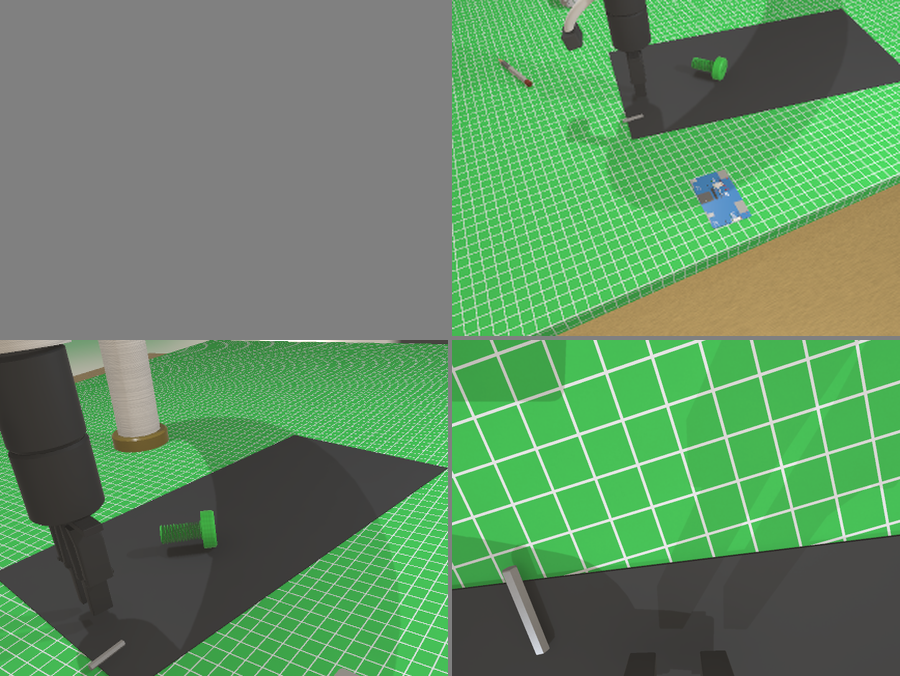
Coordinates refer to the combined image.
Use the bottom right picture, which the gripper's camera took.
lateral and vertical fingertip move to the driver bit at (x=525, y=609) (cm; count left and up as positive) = (+5.2, +1.9)
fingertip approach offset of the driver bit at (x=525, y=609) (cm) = 0.9
